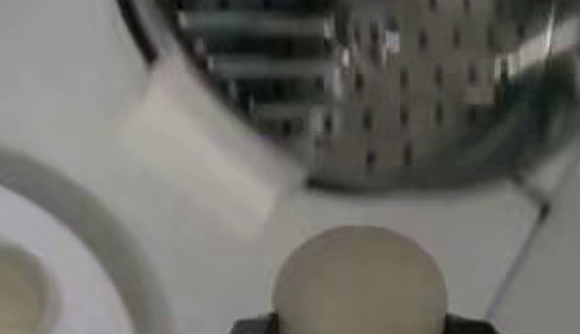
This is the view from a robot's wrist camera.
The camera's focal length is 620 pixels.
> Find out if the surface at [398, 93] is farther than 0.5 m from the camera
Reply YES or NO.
NO.
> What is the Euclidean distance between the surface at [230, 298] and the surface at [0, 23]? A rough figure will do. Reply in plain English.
Approximately 0.26 m.
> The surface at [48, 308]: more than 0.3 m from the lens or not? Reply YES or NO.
YES.
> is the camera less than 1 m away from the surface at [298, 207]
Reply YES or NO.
YES.
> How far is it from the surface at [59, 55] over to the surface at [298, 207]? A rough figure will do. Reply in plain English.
Estimated: 0.21 m.
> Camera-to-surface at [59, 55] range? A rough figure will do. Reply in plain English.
Its depth is about 0.46 m.
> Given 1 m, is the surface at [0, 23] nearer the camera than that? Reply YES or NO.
YES.
